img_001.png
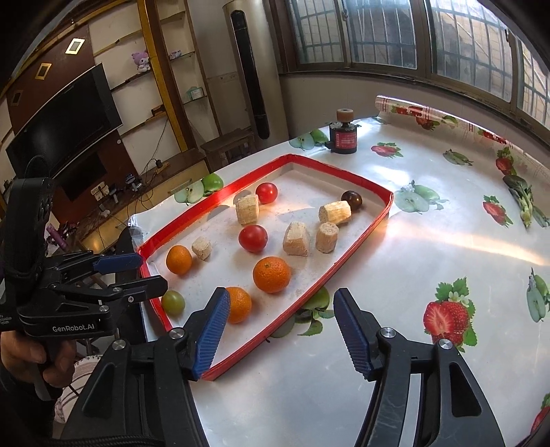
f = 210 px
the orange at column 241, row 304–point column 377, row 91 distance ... 157.7cm
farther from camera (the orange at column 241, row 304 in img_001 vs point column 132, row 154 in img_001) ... point column 132, row 154 in img_001
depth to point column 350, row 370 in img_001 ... 14.5cm
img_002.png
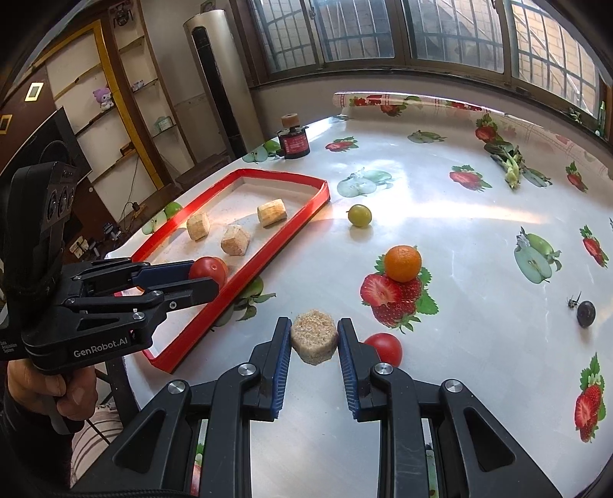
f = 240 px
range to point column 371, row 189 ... 32.2cm
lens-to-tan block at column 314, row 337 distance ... 10.3cm
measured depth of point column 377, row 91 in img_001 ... 110.1cm
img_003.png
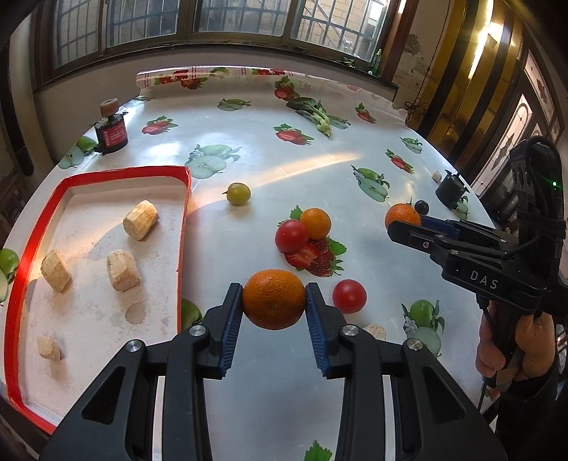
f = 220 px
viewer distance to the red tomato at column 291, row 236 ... 21.0cm
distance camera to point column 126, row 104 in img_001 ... 123.4cm
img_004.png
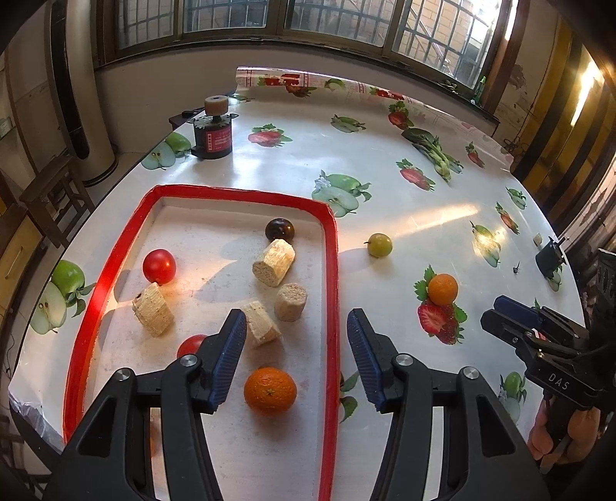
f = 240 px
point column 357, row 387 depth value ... 16.8cm
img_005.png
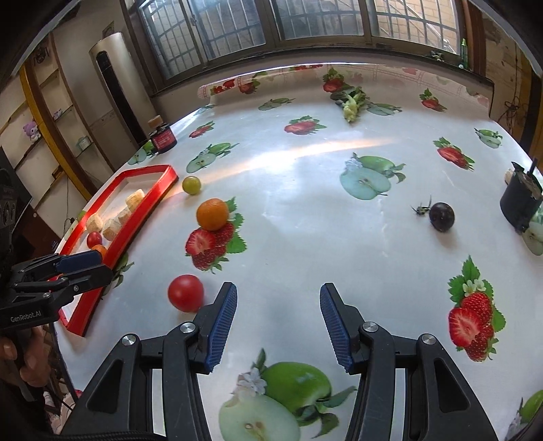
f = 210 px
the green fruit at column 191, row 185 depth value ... 26.2cm
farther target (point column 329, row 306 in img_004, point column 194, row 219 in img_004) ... point column 194, row 219 in img_004
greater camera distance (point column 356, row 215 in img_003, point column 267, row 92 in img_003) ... point column 267, row 92 in img_003
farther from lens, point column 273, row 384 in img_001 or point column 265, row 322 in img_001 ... point column 265, row 322 in img_001
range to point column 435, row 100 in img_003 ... 96.1cm
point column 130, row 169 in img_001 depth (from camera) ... 157.6cm
